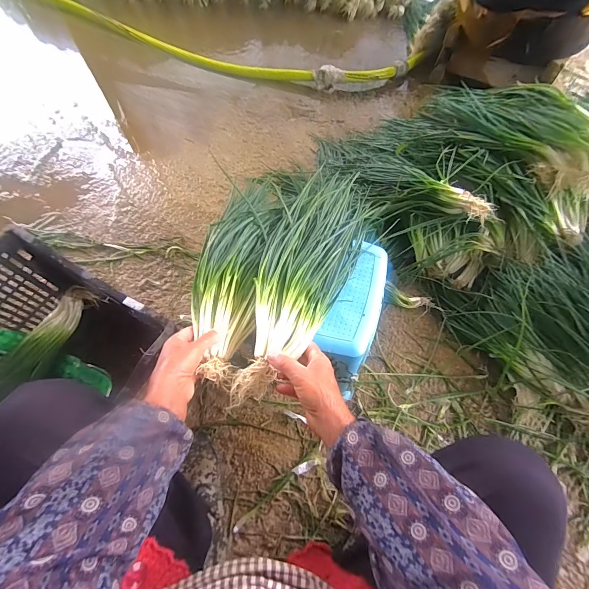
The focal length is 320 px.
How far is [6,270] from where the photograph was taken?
23.99 inches

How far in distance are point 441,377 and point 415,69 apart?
1158mm

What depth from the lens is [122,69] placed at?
3.782ft

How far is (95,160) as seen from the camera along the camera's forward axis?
967mm

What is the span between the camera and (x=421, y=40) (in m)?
1.172

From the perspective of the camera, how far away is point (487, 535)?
0.262 metres

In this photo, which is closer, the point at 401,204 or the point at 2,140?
the point at 401,204

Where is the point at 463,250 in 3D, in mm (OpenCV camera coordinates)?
(393, -102, 744)

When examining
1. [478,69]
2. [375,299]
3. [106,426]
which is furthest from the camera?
[478,69]

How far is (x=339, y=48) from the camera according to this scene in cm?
145.9

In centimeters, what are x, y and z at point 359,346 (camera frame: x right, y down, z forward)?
(9.8, 7.8, 47.9)

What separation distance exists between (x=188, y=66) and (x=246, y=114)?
0.326 meters

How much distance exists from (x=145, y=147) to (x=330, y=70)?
2.176 feet

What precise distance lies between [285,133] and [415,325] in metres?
0.728

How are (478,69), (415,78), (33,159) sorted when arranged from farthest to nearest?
(415,78), (478,69), (33,159)

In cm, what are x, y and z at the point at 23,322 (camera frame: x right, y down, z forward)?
(-58.6, 6.0, 69.0)

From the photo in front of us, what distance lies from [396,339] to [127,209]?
31.36 inches

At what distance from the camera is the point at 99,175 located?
3.092 feet

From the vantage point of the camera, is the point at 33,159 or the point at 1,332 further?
the point at 33,159

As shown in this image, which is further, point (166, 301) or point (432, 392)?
point (166, 301)

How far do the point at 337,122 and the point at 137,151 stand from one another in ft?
2.094

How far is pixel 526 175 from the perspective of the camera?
66.8 centimetres

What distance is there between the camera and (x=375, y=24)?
134.5cm
